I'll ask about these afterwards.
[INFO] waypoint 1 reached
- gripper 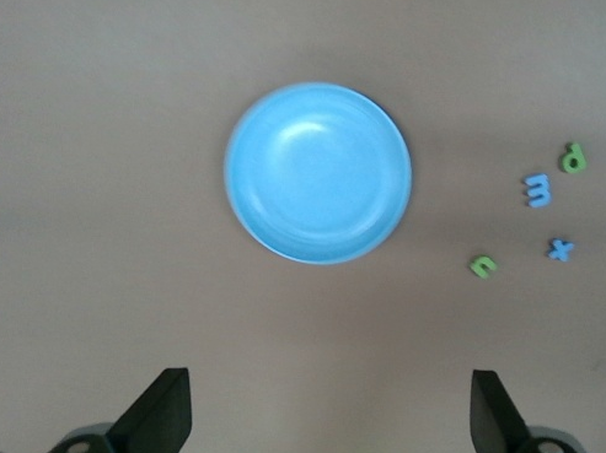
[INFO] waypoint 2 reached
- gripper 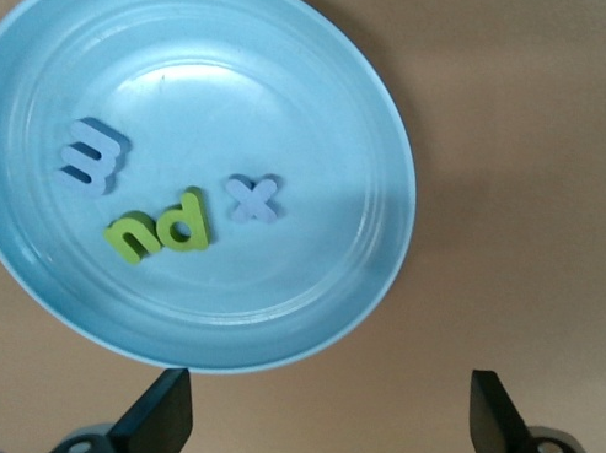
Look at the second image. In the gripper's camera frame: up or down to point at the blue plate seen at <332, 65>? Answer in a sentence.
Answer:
Move the hand up.
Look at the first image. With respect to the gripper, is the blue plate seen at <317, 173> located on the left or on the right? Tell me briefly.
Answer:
left
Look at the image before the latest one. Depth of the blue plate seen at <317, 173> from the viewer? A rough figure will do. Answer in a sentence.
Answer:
That's 540 mm.
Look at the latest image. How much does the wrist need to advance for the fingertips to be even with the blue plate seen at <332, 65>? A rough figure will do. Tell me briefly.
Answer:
49 mm.
